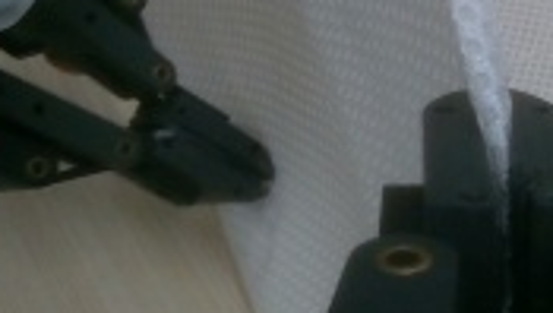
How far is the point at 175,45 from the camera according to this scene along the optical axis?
24.9 cm

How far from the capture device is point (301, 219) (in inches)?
8.39

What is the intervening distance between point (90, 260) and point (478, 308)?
7.17 inches

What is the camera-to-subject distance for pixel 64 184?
0.817 feet

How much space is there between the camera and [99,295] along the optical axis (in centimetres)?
23.6

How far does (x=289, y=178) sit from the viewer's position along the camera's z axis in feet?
0.71

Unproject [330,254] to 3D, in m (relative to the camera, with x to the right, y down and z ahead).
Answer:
(0.016, 0.028, 0.204)

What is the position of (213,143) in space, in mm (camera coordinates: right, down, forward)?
(-17, -4, 211)

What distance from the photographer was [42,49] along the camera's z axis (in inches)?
7.46

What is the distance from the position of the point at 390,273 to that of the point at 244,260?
6.55 inches

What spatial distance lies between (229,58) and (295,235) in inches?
2.44

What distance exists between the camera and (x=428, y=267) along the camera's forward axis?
6.8 cm

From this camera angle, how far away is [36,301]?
0.24 m

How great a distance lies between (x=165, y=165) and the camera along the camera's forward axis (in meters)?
0.20

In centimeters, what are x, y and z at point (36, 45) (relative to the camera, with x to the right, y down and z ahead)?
(-5.9, -2.8, 18.8)
